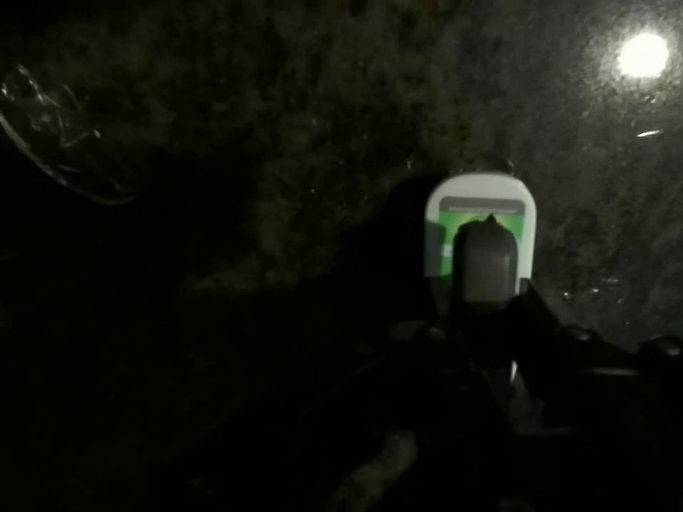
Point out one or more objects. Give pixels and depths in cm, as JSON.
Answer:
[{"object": "dark counter", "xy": [604, 200], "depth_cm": 20.5}, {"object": "scrub brush", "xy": [482, 188], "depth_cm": 17.3}]

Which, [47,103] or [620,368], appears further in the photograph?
[47,103]

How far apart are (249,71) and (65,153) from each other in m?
0.077

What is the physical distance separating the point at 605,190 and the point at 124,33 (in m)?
0.192

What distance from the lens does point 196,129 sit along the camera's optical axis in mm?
203

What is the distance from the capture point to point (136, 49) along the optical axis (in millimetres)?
197

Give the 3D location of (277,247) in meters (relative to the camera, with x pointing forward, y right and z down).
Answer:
(0.213, -0.026, -0.004)

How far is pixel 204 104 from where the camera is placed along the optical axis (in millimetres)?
201

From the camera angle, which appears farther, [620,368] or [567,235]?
[567,235]

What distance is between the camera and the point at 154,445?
0.777 feet

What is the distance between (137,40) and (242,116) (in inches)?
1.75

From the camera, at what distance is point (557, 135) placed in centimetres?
19.9

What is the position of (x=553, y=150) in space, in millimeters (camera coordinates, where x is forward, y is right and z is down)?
(201, 84, -42)

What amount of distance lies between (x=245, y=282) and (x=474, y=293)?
10.1 cm

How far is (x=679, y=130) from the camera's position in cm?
19.7

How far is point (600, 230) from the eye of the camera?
0.208 m

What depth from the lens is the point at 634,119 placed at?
197 mm
